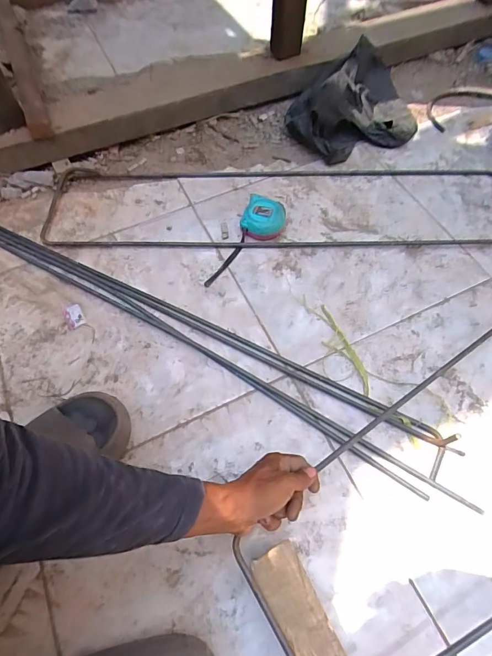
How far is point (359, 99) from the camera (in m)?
0.817
